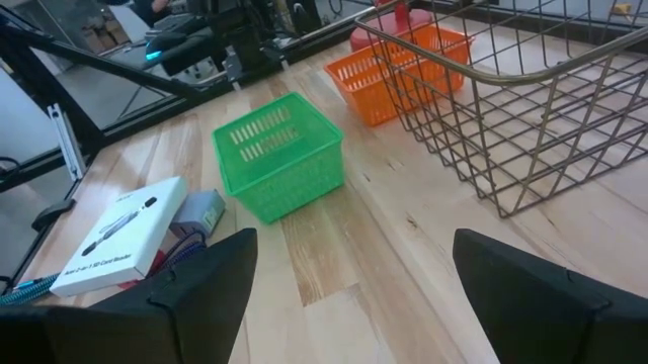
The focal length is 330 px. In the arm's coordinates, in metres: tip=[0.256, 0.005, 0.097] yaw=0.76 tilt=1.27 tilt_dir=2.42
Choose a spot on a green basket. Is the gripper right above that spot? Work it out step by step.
Green basket: pixel (277, 147)
Spot straight below the gripper: below the picture
Gap right in the picture: about -0.107 m
Gap up in the picture: about 0.280 m
Picture right, in the arm's axes = (cos(yaw), sin(yaw)) = (cos(0.76), sin(0.76)) = (0.725, 0.689)
Picture up, in the arm's axes = (-sin(yaw), cos(yaw)) = (-0.689, 0.725)
Move = gap right * picture right + gap up * picture up = -0.107 * (0.725, 0.689) + 0.280 * (-0.689, 0.725) = (-0.270, 0.129) m
Goal = tip + move = (0.256, 0.005) + (-0.270, 0.129) = (-0.014, 0.134) m
Distance to move = sqrt((-0.270)^2 + 0.129^2) = 0.299 m
Lined up (within 0.02 m)? 0.299 >= 0.02, so no
